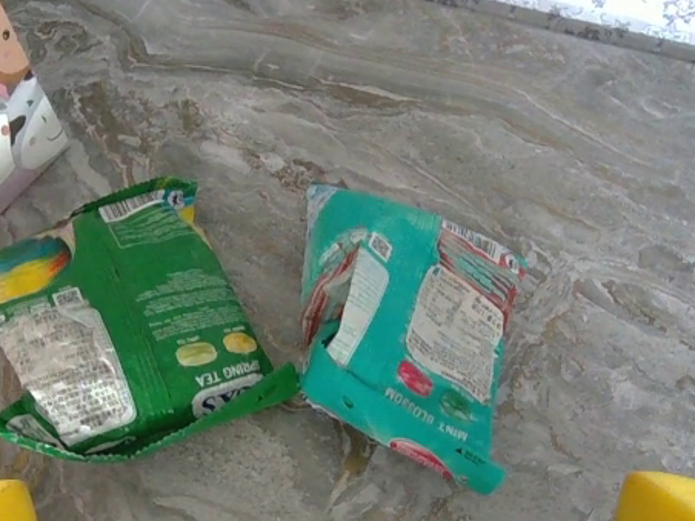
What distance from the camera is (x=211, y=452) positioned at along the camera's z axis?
0.280 metres

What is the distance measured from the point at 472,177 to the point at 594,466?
182mm

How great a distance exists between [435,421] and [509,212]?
16.4 centimetres

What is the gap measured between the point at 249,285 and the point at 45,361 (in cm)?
11.7

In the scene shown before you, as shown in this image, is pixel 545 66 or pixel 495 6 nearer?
pixel 545 66

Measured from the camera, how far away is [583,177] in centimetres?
38.9

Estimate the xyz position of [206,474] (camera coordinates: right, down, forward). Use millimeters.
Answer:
(-66, 100, 275)

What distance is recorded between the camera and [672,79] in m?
0.445

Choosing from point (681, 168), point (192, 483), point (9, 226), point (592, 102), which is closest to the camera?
point (192, 483)

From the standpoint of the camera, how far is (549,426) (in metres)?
0.299

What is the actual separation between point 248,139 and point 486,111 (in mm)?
162

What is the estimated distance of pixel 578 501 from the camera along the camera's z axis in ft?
0.920

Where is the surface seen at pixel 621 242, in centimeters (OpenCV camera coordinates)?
(16.2, -1.1, 36.3)

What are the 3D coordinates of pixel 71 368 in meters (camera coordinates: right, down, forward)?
(-0.114, 0.045, 0.242)

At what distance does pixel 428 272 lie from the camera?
291mm

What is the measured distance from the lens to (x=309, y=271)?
302 mm

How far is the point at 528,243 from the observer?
358mm

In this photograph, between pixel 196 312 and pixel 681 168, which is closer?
pixel 196 312

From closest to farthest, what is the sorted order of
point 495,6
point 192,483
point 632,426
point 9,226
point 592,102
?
point 192,483, point 632,426, point 9,226, point 592,102, point 495,6

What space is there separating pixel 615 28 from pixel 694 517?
0.482 m

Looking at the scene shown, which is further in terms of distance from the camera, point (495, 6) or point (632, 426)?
point (495, 6)

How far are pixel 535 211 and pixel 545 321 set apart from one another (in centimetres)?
7.6

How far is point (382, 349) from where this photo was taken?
0.826 feet
